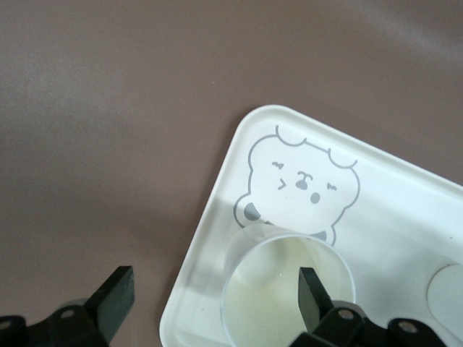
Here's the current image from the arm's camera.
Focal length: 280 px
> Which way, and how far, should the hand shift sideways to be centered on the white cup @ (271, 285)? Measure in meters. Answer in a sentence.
I need to move sideways to line up with the white cup @ (271, 285), and the move is 0.041 m right.
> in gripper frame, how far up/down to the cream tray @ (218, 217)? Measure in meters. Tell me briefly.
Move the gripper 0.023 m up.
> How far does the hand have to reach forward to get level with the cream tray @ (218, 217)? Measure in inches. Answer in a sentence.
Measured along the approach axis, the fingertips are short of the cream tray @ (218, 217) by 2.6 in.
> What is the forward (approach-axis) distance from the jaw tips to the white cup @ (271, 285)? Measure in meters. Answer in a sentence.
The axial distance from the jaws to the white cup @ (271, 285) is 0.064 m.
